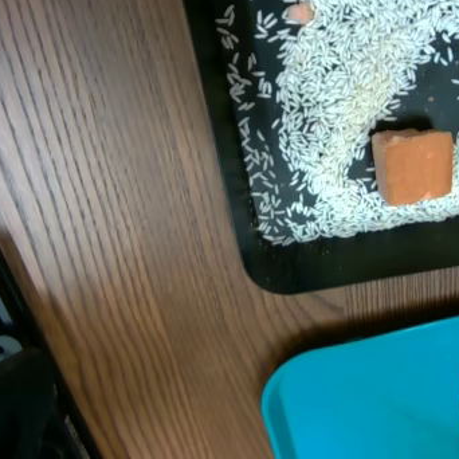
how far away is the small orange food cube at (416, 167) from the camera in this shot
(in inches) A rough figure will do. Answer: 9 in.
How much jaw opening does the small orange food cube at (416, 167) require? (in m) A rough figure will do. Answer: 0.04 m.
